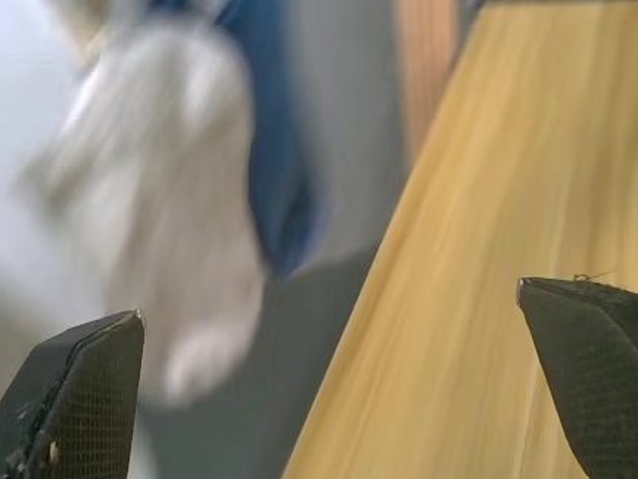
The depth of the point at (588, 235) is 35cm.
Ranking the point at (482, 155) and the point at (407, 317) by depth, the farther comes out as the point at (482, 155).
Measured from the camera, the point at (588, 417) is 8cm away.
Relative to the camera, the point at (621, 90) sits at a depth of 43cm.
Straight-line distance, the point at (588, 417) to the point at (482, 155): 35cm.
